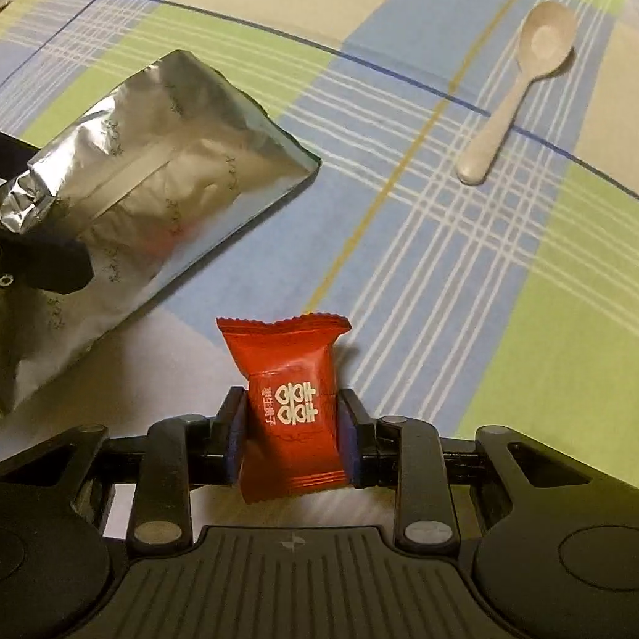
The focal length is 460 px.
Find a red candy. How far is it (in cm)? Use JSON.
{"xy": [285, 359], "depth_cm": 13.7}
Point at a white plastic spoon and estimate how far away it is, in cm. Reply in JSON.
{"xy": [548, 33], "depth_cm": 21.8}
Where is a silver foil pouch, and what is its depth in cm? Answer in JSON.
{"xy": [175, 161], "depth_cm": 16.8}
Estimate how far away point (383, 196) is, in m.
0.203
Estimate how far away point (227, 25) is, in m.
0.257
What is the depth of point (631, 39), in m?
0.229
